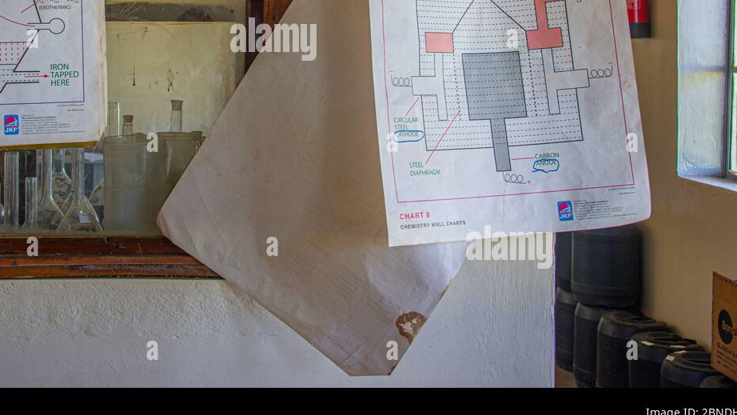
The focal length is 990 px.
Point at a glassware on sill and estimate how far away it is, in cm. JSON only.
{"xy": [127, 184], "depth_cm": 202.0}
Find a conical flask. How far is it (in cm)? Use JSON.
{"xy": [79, 200], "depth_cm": 201.5}
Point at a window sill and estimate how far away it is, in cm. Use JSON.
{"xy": [50, 269], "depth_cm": 196.1}
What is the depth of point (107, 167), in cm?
202.0
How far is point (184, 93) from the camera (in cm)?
202.7
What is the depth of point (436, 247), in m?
1.90
